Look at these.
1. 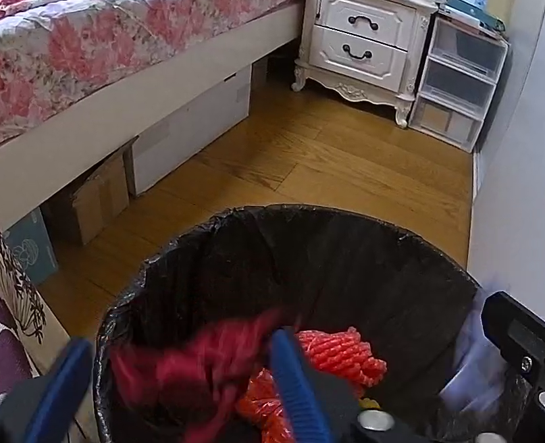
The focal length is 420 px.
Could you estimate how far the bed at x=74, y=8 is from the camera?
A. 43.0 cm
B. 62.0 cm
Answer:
B.
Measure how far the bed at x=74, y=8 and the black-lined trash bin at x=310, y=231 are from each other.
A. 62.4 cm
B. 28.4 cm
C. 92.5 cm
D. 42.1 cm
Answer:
A.
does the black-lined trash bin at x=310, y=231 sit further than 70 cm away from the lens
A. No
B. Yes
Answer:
A.
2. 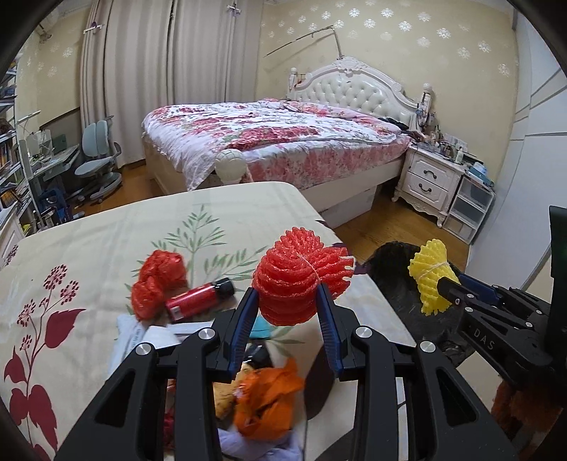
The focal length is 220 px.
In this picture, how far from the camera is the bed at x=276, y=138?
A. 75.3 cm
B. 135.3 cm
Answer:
A.
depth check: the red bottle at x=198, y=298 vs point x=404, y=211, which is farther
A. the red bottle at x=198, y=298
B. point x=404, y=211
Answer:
B.
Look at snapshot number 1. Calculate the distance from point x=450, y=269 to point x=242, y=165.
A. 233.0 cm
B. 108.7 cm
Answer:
B.
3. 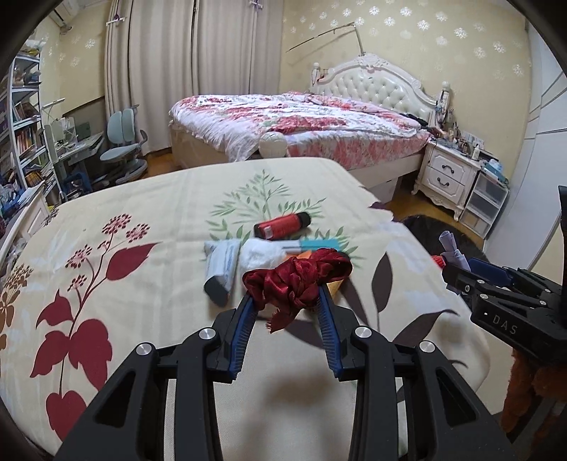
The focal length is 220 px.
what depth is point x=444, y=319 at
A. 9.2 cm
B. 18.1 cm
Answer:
B.
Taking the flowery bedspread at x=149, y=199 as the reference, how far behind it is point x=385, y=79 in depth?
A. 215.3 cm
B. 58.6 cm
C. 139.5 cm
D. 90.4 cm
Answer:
C.
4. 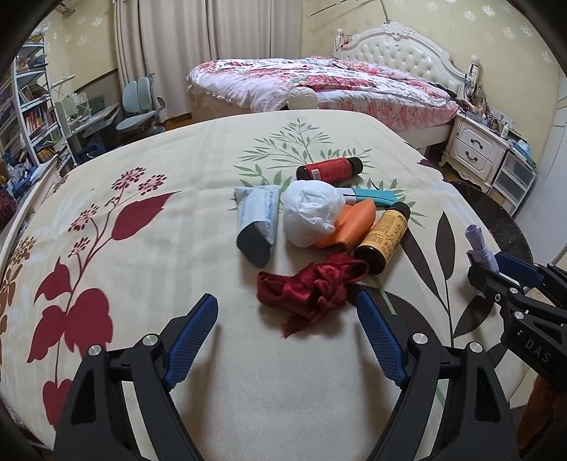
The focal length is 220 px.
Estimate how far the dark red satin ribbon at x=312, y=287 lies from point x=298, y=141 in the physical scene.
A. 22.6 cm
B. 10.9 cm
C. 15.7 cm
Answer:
A.
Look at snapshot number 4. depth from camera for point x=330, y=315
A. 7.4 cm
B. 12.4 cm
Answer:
B.
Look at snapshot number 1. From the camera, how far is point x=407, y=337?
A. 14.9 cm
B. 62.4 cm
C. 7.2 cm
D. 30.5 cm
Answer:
D.
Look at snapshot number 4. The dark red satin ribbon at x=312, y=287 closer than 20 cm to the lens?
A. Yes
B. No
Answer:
A.
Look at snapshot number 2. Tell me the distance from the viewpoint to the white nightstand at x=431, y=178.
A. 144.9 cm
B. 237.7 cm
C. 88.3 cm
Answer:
A.
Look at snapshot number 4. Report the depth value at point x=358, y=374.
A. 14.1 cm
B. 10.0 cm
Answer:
B.
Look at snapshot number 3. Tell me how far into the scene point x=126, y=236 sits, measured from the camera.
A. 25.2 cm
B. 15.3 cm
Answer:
A.
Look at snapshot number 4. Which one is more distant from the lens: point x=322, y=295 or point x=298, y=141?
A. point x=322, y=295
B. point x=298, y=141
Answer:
B.
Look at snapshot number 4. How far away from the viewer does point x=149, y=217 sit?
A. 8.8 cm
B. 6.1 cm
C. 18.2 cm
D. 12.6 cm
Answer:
C.
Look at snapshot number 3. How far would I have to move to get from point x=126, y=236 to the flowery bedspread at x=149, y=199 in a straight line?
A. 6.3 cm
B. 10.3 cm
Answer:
B.
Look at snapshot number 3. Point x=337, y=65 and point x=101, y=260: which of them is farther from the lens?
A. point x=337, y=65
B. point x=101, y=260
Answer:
A.
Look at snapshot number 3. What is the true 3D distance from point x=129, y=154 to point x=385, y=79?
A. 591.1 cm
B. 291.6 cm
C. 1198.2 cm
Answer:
B.
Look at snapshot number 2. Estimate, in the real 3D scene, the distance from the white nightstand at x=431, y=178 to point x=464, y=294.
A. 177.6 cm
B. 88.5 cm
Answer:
A.
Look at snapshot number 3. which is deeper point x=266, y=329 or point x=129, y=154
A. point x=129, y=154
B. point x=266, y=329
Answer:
A.
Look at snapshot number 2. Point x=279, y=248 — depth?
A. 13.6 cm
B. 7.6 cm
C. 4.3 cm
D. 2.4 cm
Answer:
A.
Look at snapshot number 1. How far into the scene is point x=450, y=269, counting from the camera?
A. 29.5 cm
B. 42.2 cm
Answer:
A.
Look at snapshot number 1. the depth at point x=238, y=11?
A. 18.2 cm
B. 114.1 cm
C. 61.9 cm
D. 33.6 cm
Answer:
B.
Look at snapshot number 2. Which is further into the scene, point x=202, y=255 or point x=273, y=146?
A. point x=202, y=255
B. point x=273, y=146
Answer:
B.
